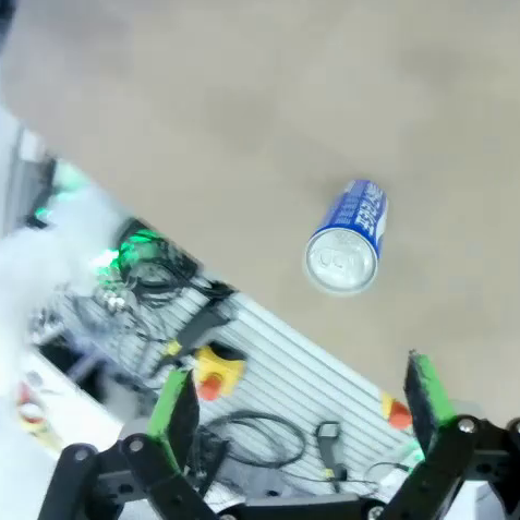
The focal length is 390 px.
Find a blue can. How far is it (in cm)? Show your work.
Pixel: (347, 240)
Opposite edges: (324, 218), (380, 256)
Apparent size = sqrt((380 - 324)**2 + (256 - 218)**2) = 68 px
True size ~ 4.7 cm
Distance from the camera = focal length * true size / apparent size = 390 * 4.7 / 68 = 27.0 cm
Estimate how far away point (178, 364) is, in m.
0.709
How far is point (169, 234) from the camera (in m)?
0.456
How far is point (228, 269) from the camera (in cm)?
45.8
